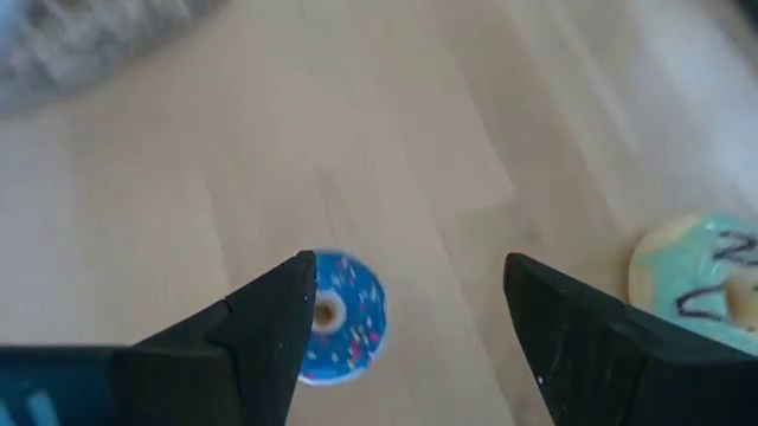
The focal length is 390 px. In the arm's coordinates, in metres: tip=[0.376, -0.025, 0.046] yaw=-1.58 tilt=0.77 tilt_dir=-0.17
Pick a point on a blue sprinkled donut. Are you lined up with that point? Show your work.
Blue sprinkled donut: pixel (338, 316)
Where the gripper would land if lowered straight down: (386, 303)
Gap right in the image: about -0.019 m
Gap up in the image: about -0.006 m
Image right, in the arm's axes = (cos(yaw), sin(yaw)) = (cos(-1.58), sin(-1.58)) = (-0.009, -1.000)
Image up, in the arm's axes = (-sin(yaw), cos(yaw)) = (1.000, -0.009)
Move = gap right * image right + gap up * image up = -0.019 * (-0.009, -1.000) + (-0.006) * (1.000, -0.009) = (-0.006, 0.019) m
New position = tip + move = (0.376, -0.025) + (-0.006, 0.019) = (0.370, -0.006) m
Distance to move = sqrt((-0.006)^2 + 0.019^2) = 0.01992 m
Lined up (within 0.02 m)? 0.01992 < 0.02, so yes
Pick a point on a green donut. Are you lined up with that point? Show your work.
Green donut: pixel (699, 278)
Where the gripper would land if lowered straight down: (386, 303)
Gap right in the image: about 0.136 m
Gap up in the image: about 0.012 m
Image right, in the arm's axes = (cos(yaw), sin(yaw)) = (cos(-1.58), sin(-1.58)) = (-0.009, -1.000)
Image up, in the arm's axes = (-sin(yaw), cos(yaw)) = (1.000, -0.009)
Move = gap right * image right + gap up * image up = 0.136 * (-0.009, -1.000) + 0.012 * (1.000, -0.009) = (0.011, -0.136) m
New position = tip + move = (0.376, -0.025) + (0.011, -0.136) = (0.387, -0.161) m
Distance to move = sqrt(0.011^2 + (-0.136)^2) = 0.136 m
Lined up (within 0.02 m)? 0.136 >= 0.02, so no
